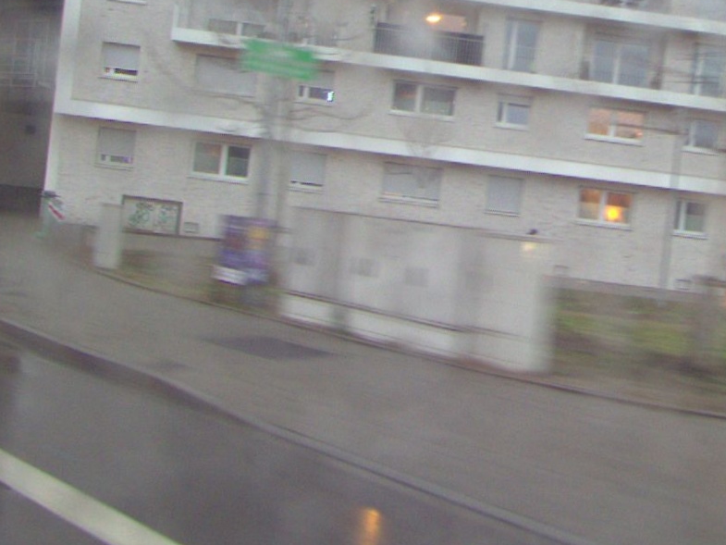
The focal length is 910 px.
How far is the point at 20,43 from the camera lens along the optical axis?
3925cm

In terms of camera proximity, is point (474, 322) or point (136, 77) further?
point (136, 77)

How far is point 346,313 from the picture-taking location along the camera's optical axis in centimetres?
1113

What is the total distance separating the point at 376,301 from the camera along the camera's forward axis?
423 inches

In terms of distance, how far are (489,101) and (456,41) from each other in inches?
97.3

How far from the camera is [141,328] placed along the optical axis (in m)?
10.4

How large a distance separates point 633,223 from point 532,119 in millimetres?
5508

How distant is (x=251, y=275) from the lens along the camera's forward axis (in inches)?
503

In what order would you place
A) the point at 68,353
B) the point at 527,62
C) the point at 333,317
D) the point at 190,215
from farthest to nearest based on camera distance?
the point at 190,215
the point at 527,62
the point at 333,317
the point at 68,353

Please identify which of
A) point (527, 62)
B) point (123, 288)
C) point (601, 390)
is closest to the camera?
point (601, 390)

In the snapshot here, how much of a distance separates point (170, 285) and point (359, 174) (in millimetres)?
19924

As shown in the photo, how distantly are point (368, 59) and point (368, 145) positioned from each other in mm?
3036

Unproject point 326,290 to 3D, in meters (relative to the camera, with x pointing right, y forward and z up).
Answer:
(-0.41, 11.38, -0.21)

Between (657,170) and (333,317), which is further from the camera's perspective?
(657,170)

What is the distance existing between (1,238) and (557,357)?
16858mm

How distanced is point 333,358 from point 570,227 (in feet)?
85.9

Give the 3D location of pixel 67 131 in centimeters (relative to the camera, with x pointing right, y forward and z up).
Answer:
(-1070, 3592, 505)

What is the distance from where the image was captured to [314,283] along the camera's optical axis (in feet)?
38.0

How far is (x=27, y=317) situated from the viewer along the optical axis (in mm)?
10766

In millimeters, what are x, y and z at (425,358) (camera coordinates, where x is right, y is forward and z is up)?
(685, 9723, -873)

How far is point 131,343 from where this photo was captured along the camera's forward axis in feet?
31.2

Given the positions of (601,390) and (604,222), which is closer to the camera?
(601,390)

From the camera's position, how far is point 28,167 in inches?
1807
